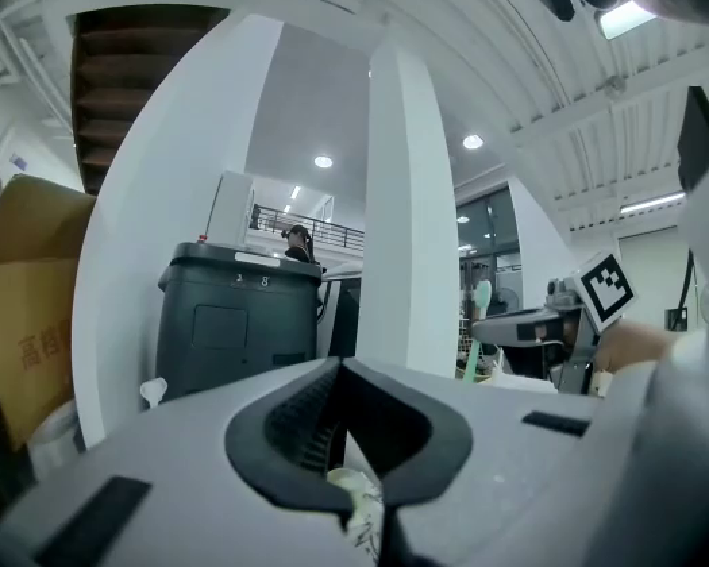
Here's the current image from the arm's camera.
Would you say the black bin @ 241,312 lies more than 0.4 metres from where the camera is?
Yes.

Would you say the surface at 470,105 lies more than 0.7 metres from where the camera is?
Yes.

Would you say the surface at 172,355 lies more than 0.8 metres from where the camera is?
No.

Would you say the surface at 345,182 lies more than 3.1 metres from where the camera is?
Yes.

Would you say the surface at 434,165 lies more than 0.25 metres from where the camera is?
Yes.

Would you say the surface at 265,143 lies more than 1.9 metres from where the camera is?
Yes.

